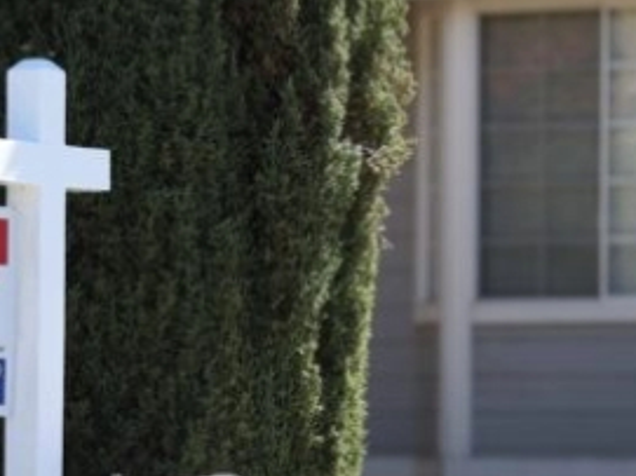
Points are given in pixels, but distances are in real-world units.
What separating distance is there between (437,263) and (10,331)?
48.4 ft

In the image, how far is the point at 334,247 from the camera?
16.8 metres

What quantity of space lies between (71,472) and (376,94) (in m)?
1.69

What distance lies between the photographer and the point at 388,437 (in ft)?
97.7

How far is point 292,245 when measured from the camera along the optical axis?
1653 cm

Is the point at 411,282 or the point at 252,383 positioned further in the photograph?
the point at 411,282

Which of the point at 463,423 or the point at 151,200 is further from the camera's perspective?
the point at 463,423

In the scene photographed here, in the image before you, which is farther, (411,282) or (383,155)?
(411,282)

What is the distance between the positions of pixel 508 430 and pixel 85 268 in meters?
12.9

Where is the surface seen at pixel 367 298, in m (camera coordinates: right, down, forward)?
(0.15, 0.19, 17.09)

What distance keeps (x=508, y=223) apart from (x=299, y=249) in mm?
12588

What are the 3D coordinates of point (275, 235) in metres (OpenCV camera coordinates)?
(-0.13, -0.01, 16.52)

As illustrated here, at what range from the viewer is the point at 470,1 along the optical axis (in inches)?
1140

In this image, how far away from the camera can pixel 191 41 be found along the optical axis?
1628cm

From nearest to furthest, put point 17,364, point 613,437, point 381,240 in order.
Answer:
point 17,364, point 381,240, point 613,437

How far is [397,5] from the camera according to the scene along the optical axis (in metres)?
17.4

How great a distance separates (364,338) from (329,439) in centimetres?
47

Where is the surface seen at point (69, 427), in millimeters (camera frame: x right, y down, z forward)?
(-715, 547, 16066)

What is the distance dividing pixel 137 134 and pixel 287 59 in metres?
0.74

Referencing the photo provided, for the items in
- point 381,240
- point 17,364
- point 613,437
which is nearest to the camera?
point 17,364

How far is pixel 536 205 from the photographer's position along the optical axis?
95.2 feet

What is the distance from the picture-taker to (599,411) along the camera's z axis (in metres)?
28.6

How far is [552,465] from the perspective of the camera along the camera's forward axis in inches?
1129
